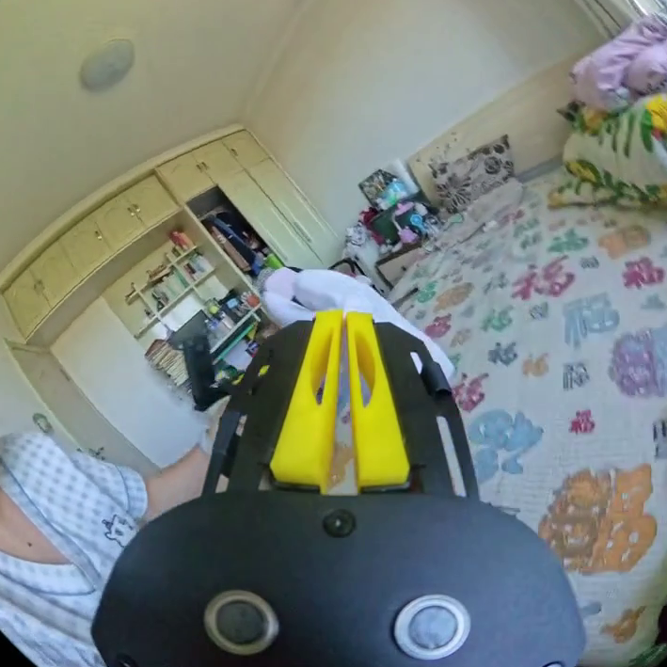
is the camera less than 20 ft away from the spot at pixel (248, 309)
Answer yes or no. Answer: Yes.
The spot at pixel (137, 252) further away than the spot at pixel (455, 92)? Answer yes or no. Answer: Yes.
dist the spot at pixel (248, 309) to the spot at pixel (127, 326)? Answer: 5.4 ft.
